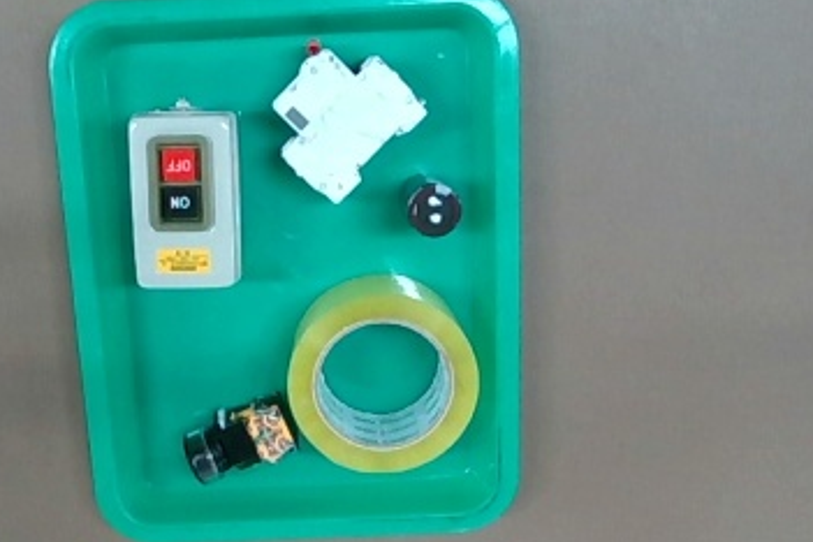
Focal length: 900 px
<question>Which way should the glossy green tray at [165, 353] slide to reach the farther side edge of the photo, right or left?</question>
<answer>Right</answer>
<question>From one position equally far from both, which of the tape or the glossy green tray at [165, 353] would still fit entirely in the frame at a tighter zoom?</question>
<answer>The tape</answer>
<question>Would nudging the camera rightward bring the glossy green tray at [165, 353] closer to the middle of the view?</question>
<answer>No</answer>
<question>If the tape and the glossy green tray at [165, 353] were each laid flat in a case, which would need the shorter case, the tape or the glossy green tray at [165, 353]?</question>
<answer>The tape</answer>
